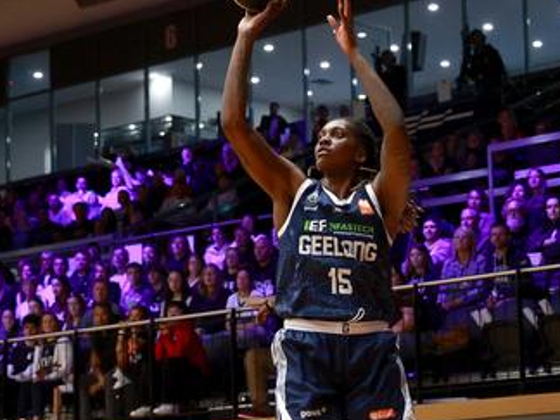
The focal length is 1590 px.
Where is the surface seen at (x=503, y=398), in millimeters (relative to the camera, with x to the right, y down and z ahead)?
(1701, 1433, 12129)

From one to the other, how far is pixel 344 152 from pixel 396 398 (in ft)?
2.74

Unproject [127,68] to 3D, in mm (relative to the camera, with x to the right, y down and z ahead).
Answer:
(-2445, -2265, 25441)

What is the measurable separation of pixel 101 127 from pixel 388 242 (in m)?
20.5

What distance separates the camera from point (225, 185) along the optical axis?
62.4 feet

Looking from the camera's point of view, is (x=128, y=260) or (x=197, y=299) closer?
(x=197, y=299)

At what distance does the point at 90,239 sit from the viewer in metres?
19.2

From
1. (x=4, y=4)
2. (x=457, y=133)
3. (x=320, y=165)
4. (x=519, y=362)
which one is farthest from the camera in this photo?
(x=4, y=4)

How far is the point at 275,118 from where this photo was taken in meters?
20.8

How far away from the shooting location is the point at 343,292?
521 cm

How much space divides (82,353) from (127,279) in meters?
1.64

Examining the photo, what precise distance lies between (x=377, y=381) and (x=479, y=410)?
7.18m

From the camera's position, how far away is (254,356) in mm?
13233

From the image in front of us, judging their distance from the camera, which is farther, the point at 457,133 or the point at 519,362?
the point at 457,133

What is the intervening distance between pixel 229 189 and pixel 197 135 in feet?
17.2

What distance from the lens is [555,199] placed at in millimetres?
13208

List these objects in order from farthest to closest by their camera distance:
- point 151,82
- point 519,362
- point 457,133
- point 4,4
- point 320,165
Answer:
point 151,82, point 4,4, point 457,133, point 519,362, point 320,165

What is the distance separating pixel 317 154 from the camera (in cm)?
534

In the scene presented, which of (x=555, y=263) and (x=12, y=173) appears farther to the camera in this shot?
(x=12, y=173)

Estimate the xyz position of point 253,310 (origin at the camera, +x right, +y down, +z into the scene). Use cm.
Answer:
(-23, 84, 1338)

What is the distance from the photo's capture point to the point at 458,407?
12.3 meters

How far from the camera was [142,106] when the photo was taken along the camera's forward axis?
2497 cm

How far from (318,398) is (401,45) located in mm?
17016
